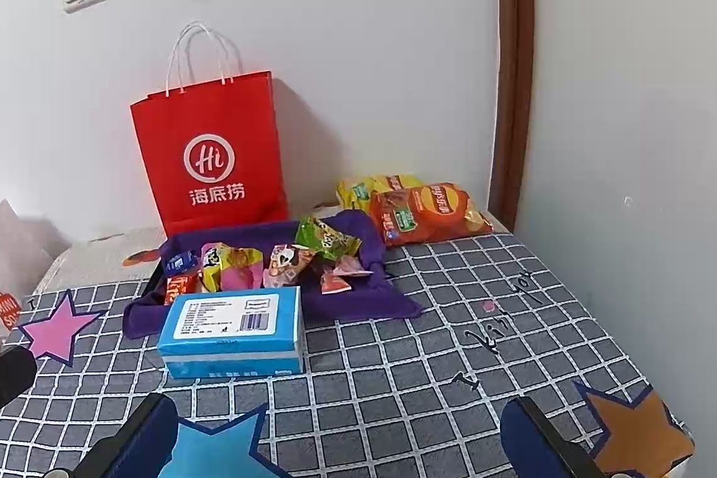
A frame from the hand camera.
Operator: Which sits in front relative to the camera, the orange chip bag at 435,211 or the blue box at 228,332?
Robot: Closer: the blue box
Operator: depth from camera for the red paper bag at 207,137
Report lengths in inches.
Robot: Roughly 21.8 inches from the viewpoint.
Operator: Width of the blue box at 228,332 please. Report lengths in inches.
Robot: 3.8 inches or so.
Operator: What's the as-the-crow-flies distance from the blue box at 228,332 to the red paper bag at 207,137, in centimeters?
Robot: The distance is about 33.7 centimeters.
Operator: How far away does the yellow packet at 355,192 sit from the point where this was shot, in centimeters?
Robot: I'd estimate 67.5 centimeters.
